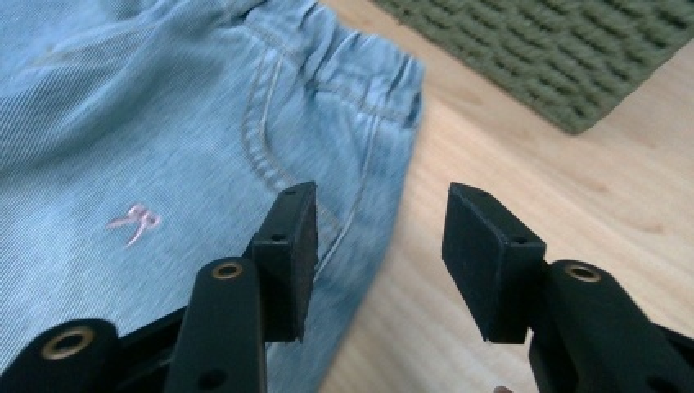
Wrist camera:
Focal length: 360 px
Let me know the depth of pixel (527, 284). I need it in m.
I'd estimate 0.074 meters.

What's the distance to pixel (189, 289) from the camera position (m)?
Its depth is about 0.141 meters.

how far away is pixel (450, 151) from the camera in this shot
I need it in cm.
That's 19.4 centimeters.

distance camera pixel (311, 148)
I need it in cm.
Pixel (311, 148) sits about 18.0 centimeters away.

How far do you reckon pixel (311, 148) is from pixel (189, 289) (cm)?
The distance is about 8.6 centimeters.

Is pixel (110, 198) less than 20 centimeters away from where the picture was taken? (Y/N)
Y

